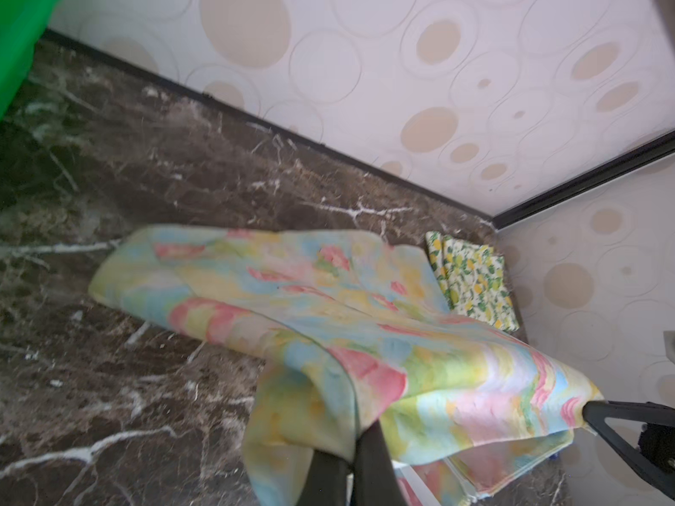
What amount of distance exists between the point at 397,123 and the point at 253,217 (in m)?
0.304

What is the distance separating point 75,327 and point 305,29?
1.268 ft

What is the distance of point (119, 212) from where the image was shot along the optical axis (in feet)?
0.982

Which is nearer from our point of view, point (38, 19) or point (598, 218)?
point (38, 19)

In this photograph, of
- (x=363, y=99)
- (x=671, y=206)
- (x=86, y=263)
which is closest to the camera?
(x=86, y=263)

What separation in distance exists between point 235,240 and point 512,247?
77.3 centimetres

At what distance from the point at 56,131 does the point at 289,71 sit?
0.272 meters

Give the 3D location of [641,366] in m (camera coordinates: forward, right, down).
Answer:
(0.556, 0.616, 0.214)

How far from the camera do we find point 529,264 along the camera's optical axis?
0.756 meters

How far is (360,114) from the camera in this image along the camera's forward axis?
485 mm

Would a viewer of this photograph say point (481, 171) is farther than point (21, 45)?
Yes

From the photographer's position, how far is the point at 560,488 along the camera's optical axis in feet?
1.809

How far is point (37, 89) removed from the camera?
296 mm

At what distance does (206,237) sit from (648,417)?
45.1 cm

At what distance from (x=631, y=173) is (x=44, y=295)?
975mm

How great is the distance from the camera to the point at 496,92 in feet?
1.493

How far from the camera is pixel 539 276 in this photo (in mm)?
732

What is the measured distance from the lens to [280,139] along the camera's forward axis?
44.8 centimetres

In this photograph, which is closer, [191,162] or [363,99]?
[191,162]

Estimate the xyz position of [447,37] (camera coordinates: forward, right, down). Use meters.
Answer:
(0.378, 0.148, -0.270)

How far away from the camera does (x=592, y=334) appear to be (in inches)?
24.67

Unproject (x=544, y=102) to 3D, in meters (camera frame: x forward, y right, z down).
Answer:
(0.474, 0.354, -0.241)

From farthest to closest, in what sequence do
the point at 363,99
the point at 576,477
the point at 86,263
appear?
the point at 576,477
the point at 363,99
the point at 86,263
